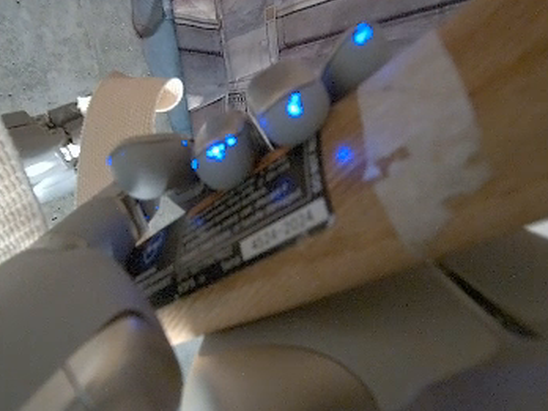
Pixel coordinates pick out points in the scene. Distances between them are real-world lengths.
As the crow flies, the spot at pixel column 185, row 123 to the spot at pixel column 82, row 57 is 26.7 centimetres.
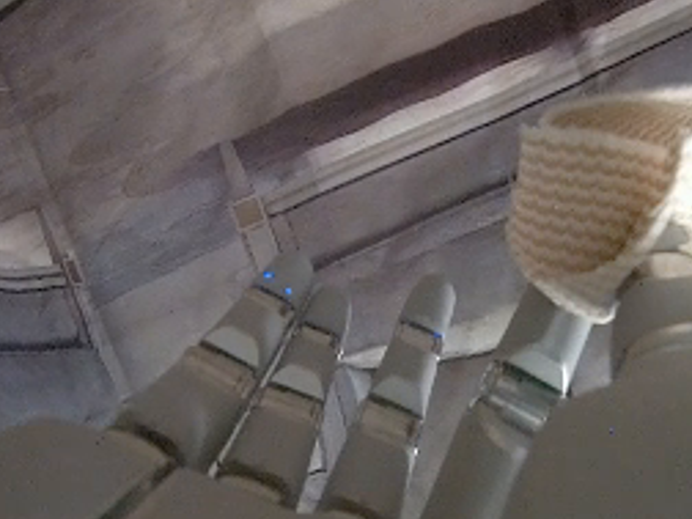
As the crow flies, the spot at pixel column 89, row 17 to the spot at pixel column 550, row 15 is 38.9 centimetres.
